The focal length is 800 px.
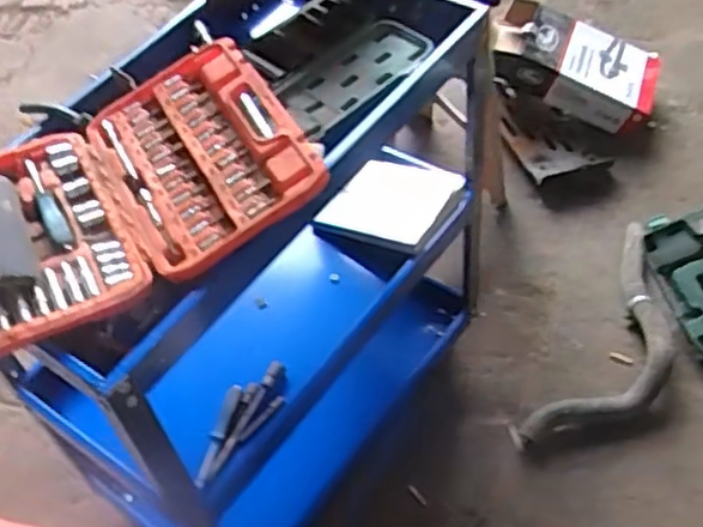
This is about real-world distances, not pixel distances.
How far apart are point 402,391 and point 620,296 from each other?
0.458 metres

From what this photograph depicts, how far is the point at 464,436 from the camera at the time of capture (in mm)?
1378

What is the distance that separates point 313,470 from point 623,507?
0.502 metres

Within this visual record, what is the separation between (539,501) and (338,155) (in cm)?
70.9

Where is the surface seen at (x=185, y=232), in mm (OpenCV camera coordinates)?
(-164, -30, 782)

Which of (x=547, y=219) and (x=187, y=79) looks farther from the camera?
(x=547, y=219)

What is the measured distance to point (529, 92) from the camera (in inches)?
72.13

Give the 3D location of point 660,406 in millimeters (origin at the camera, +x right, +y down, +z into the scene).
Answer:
(528, 245, 1386)

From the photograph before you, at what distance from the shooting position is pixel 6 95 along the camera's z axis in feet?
7.151

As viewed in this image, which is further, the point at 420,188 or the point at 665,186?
the point at 665,186

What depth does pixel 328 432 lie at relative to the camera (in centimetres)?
139.5

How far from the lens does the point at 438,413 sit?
4.610 feet

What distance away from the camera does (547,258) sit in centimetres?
160.4

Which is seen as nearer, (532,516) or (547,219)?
(532,516)

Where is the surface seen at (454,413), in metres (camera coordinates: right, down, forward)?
(0.180, 0.264, 1.407)

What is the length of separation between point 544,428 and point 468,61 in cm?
65.1

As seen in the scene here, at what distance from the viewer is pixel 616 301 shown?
1.521 m

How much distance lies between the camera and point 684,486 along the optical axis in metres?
1.295

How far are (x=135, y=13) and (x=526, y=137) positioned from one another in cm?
127.4

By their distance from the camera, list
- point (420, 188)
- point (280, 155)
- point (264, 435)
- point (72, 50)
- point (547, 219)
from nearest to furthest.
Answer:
1. point (280, 155)
2. point (264, 435)
3. point (420, 188)
4. point (547, 219)
5. point (72, 50)

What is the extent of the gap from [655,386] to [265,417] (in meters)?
0.730

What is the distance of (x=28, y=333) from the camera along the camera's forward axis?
71.6cm

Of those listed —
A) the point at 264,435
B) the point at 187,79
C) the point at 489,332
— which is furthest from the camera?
the point at 489,332
